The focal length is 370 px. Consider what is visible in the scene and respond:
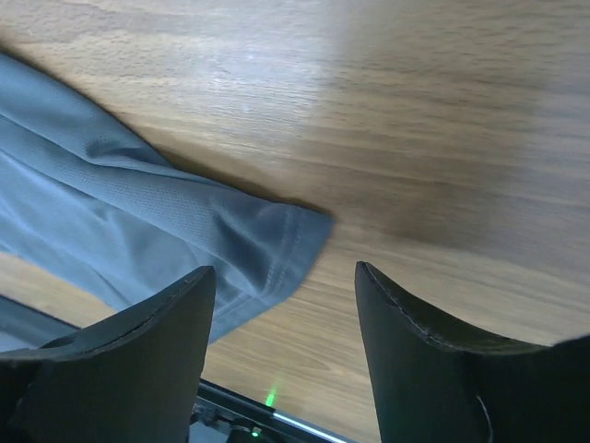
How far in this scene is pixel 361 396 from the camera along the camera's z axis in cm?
26.4

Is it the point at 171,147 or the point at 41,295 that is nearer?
the point at 171,147

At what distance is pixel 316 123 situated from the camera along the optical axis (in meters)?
0.135

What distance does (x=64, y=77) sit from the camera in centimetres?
16.9

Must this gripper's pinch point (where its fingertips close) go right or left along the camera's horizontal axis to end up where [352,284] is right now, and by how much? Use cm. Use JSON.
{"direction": "right", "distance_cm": 3.4}

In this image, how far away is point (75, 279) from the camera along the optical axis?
0.294 meters

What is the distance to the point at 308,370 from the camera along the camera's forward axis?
0.878 ft

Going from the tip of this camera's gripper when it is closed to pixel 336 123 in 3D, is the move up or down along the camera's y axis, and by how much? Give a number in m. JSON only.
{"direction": "up", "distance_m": 0.056}

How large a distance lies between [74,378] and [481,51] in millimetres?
122

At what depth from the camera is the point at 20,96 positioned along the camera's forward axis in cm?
17.6

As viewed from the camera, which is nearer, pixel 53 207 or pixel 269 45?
pixel 269 45

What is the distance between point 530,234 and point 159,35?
156 millimetres

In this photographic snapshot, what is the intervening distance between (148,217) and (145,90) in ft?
0.208

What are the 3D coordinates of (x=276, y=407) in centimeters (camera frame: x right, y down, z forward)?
(-2.0, 17.3, 34.3)

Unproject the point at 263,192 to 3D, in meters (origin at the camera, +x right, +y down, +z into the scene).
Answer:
(-0.016, -0.015, 0.169)

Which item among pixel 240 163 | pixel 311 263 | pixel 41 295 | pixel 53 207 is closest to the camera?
pixel 240 163

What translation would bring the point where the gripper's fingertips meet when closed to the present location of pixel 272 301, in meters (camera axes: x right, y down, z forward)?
(-0.009, 0.026, 0.064)

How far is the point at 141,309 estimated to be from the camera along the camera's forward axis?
9.7 cm

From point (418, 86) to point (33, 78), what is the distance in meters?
0.173

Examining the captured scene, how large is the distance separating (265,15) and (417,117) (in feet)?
0.195

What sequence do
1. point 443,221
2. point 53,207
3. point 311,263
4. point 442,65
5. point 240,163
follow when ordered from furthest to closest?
point 53,207, point 311,263, point 240,163, point 443,221, point 442,65

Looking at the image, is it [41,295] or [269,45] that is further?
[41,295]

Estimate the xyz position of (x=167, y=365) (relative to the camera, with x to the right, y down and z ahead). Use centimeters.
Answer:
(-3.4, 3.7, 9.5)

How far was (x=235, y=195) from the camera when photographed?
172mm

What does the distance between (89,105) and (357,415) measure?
28.1cm

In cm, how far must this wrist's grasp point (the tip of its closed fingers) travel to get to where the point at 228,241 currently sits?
4.5

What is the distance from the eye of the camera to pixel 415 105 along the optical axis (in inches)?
4.63
